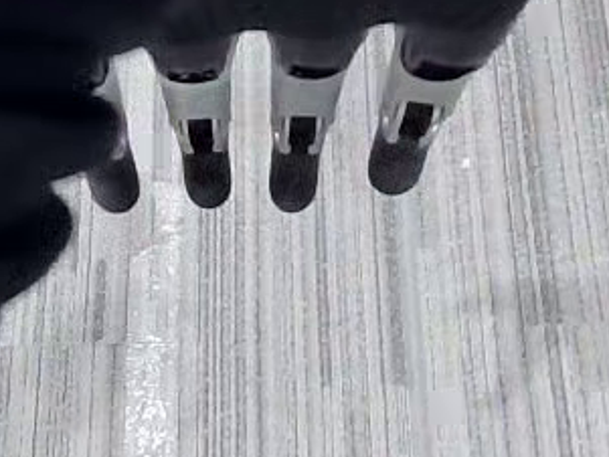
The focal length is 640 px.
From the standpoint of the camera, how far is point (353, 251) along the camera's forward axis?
61.3 cm

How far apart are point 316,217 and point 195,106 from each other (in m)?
0.47

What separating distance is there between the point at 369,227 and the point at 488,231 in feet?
0.34

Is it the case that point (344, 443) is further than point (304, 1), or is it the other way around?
point (344, 443)

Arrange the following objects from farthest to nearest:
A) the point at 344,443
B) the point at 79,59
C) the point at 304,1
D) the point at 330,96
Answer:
the point at 344,443 → the point at 330,96 → the point at 304,1 → the point at 79,59

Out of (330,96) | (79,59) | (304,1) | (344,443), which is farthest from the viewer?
(344,443)

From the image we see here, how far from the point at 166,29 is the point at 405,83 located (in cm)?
8.0

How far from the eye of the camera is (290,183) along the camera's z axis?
20.5 cm

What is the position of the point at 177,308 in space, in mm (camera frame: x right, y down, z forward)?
(-124, 78, 608)

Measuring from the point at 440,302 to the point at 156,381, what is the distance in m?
0.27

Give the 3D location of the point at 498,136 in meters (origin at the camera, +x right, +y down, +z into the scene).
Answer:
(0.177, -0.085, 0.639)

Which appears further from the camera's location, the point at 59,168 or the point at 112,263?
the point at 112,263

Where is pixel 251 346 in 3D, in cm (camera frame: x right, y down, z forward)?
(-5.0, 11.2, 59.6)

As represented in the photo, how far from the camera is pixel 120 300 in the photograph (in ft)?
2.02

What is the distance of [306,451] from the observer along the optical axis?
574mm

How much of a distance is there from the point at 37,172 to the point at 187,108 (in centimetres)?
9.6

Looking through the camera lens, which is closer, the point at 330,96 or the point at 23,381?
the point at 330,96

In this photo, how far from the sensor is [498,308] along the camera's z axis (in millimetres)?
598

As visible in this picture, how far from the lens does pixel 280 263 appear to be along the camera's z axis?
0.61 m

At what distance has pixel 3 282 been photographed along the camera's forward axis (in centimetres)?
6.2

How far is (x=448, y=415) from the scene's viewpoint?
57.7cm

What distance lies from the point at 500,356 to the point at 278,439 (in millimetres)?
208

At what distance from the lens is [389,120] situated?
0.16 metres
